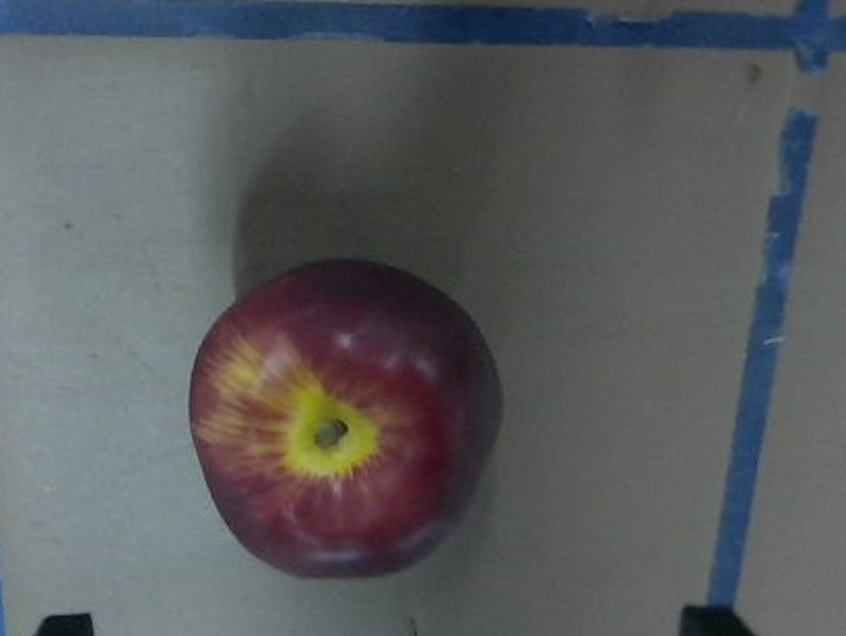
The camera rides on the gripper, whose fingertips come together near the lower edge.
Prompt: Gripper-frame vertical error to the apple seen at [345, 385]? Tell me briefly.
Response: Shift 3.0 cm up.

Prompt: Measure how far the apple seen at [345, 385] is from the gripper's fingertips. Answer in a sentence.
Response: From the fingertips, the distance to the apple seen at [345, 385] comes to 6.3 cm.

